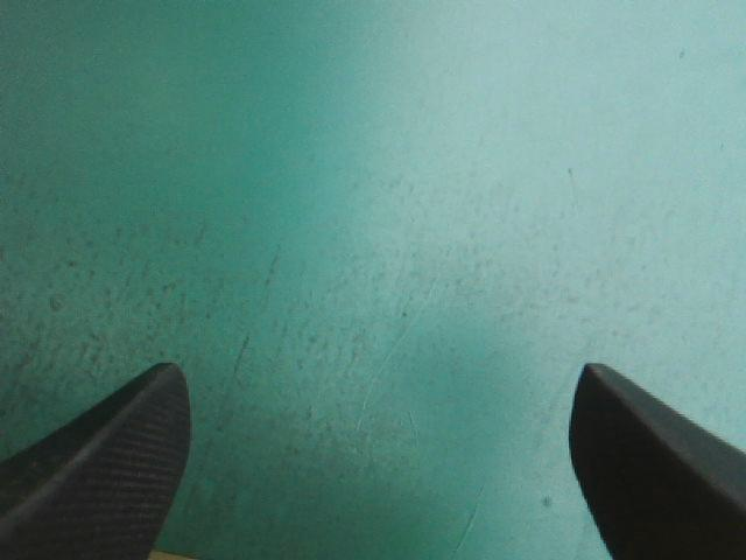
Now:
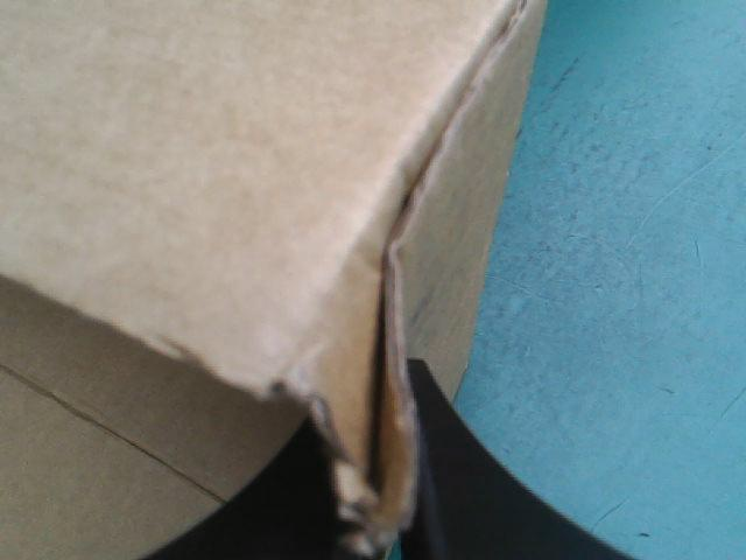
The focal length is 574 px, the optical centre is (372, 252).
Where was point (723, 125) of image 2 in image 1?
[408, 292]
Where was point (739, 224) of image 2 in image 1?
[435, 390]
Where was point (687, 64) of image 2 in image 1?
[368, 234]
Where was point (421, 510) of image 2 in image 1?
on the gripper
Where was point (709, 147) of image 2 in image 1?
[400, 319]
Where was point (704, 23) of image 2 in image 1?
[376, 183]
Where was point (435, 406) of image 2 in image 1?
on the gripper
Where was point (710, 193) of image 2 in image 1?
[408, 365]
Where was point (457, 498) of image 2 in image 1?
on the gripper
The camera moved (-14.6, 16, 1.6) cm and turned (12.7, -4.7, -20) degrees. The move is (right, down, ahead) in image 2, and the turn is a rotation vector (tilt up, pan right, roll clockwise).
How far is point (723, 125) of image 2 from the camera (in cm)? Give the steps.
Same point in image 1: (408, 292)
Lens distortion: small
With the camera's turn undone = (408, 292) rotated by (-12.7, 4.7, 20) degrees = (418, 441)
Shift in y = 441 - 125 = 316 px
Pixels from centre = 441 - 252 = 189 px
Depth = (focal length * move down - pixels from centre * move ahead) / shift = (574 * 16 - 189 * 1.6) / 316 = (9184 - 302.4) / 316 = 8881.6 / 316 = 28.1 cm
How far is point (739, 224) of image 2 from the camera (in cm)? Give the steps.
Same point in image 1: (435, 390)
Lens distortion: small
With the camera's turn undone = (435, 390) rotated by (-12.7, 4.7, 20) degrees = (410, 558)
Shift in y = 558 - 224 = 334 px
Pixels from centre = 558 - 252 = 306 px
Depth = (focal length * move down - pixels from centre * move ahead) / shift = (574 * 16 - 306 * 1.6) / 334 = (9184 - 489.6) / 334 = 8694.4 / 334 = 26.0 cm
